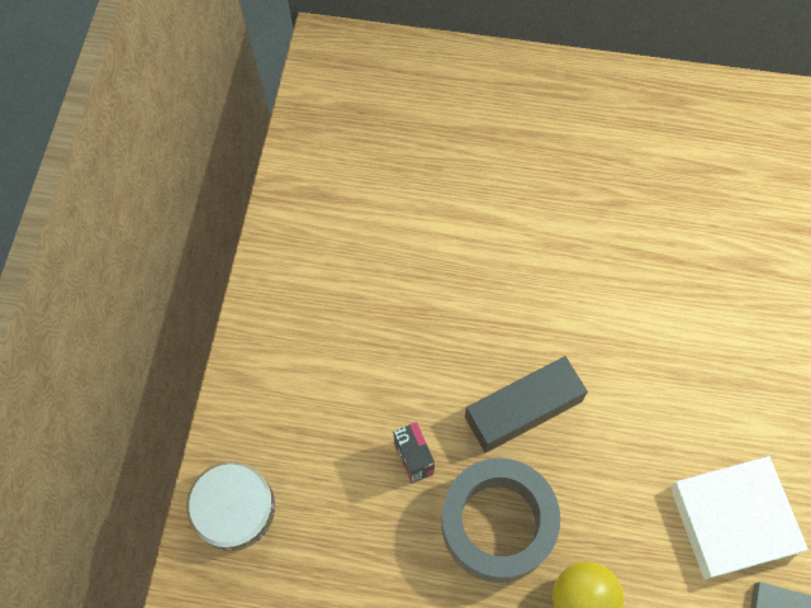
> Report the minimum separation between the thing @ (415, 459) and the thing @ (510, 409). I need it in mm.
54mm
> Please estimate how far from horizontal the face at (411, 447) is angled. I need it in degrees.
0 degrees
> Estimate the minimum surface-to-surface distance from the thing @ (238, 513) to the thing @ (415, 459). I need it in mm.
134mm
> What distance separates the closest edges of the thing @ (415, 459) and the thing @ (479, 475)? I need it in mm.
25mm
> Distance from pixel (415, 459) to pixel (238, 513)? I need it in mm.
182mm
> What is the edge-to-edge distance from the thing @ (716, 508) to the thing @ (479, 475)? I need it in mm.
124mm
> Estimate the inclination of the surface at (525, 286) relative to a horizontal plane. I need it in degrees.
0 degrees
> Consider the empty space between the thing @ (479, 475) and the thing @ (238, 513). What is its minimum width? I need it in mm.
169mm
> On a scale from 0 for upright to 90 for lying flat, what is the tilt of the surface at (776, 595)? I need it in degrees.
90 degrees
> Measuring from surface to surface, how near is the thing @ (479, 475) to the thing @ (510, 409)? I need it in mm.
16mm
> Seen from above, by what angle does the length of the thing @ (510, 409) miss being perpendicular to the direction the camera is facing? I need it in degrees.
28 degrees
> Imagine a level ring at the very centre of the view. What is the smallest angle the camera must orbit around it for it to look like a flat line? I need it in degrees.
68 degrees
